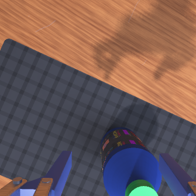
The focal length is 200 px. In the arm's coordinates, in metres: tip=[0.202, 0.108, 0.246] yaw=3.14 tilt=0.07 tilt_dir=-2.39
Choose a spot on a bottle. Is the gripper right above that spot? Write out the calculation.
Bottle: pixel (129, 168)
Where the gripper would land: (103, 118)
Error right in the image ≈ 0.022 m
Error up in the image ≈ -0.030 m
Image right, in the arm's axes = (cos(yaw), sin(yaw)) = (cos(3.14), sin(3.14)) = (-1.000, 0.002)
Image up, in the arm's axes = (-sin(yaw), cos(yaw)) = (-0.002, -1.000)
Move = error right × image right + error up × image up = 0.022 × (-1.000, 0.002) + (-0.030) × (-0.002, -1.000) = (-0.022, 0.030) m
Target = tip + move = (0.202, 0.108) + (-0.022, 0.030) = (0.180, 0.138) m
Distance to move = √((-0.022)² + 0.030²) = 0.037 m
Lined up (within 0.02 m)? 0.037 ≥ 0.02, so no
